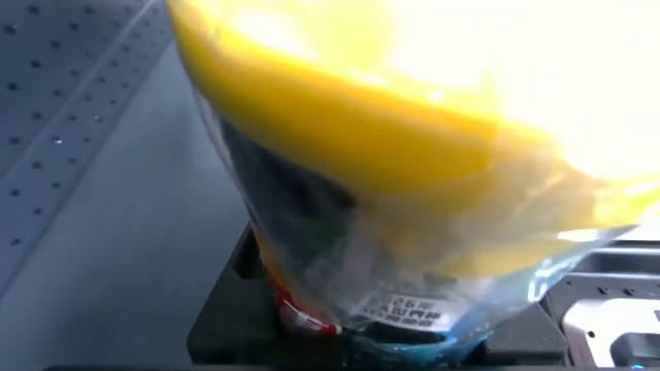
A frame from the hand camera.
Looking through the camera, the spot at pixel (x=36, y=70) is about 0.236 metres away.
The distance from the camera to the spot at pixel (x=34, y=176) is 0.235 metres.
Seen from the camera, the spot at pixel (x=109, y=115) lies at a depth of 0.310 metres.
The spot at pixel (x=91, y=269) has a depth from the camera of 0.239 metres.
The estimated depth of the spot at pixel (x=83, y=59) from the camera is 0.276 metres.
